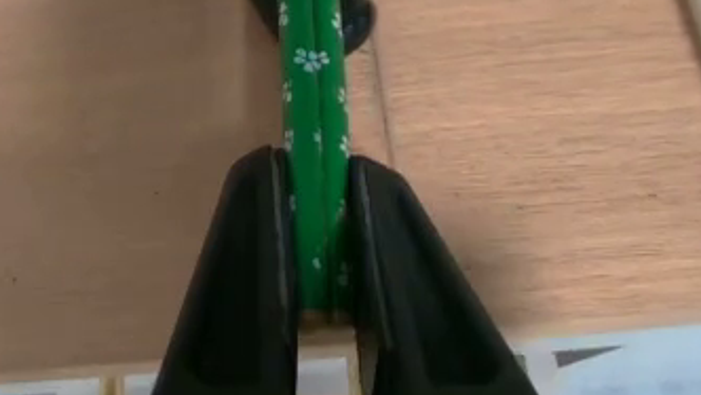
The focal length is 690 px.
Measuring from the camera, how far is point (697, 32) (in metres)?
0.168

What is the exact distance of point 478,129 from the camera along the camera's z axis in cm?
15.8

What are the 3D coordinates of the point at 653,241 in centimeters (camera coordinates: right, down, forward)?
(6.3, 0.9, 15.4)

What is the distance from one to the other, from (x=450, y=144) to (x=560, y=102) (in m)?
0.027

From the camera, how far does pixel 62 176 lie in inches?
5.84

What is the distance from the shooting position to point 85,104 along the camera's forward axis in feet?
0.504

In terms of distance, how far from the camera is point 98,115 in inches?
6.02

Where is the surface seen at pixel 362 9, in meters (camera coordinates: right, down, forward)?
(0.002, -0.042, 0.156)

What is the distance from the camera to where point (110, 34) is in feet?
0.521

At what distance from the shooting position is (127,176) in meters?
0.149

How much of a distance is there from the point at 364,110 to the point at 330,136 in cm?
2.9

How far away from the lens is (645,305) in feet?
0.495

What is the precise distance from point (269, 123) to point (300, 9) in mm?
27

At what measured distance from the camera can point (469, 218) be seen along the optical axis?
151 millimetres

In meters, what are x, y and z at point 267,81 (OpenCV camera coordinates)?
(-0.019, -0.027, 0.158)

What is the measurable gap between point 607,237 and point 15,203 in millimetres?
128

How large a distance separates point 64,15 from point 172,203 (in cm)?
5.5
